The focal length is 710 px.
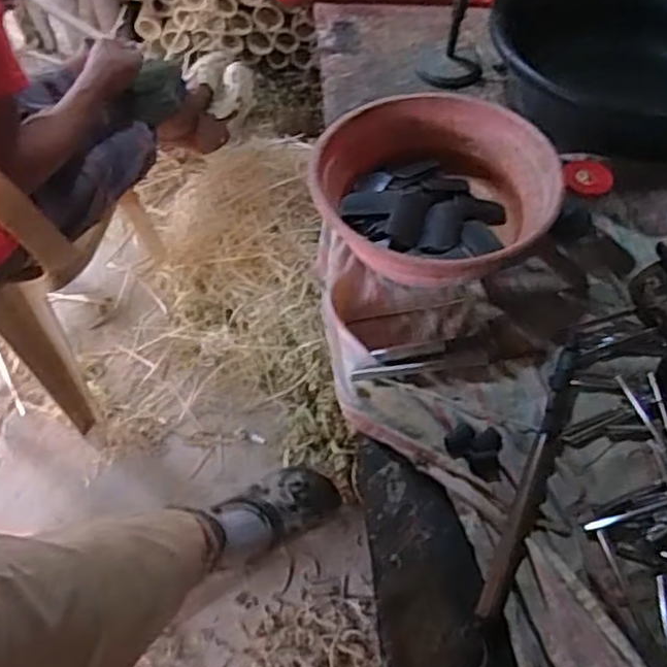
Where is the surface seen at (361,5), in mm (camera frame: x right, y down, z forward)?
(51, -601, 1292)

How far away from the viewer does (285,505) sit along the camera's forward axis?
117.4cm

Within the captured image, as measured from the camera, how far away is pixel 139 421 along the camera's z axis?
4.686 ft

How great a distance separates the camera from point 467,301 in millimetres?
918

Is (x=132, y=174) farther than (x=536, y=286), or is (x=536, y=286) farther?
(x=132, y=174)

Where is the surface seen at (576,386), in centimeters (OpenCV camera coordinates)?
(28.3, 6.1, 83.3)

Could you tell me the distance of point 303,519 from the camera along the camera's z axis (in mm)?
1173

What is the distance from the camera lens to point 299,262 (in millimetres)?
1401

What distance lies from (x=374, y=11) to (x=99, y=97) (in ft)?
1.701

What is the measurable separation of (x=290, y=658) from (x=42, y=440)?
0.642 m

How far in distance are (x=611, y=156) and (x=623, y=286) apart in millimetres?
201

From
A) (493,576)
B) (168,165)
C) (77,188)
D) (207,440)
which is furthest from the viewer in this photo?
(168,165)

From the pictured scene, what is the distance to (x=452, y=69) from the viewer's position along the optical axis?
1.170 meters

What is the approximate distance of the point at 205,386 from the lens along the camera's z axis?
147.3cm

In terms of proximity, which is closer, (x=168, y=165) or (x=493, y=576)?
(x=493, y=576)

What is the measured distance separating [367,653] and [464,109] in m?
0.851

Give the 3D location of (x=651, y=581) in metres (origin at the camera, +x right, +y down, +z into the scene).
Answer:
(0.313, 0.245, 0.712)

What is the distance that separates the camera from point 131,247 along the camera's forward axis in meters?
1.734

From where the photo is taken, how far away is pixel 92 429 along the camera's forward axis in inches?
55.98

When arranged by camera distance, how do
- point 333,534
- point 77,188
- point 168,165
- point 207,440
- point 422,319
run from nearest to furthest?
1. point 422,319
2. point 77,188
3. point 333,534
4. point 207,440
5. point 168,165

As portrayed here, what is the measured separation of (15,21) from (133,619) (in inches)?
74.77

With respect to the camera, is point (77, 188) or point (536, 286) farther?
point (77, 188)

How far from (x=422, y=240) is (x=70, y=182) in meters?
0.578
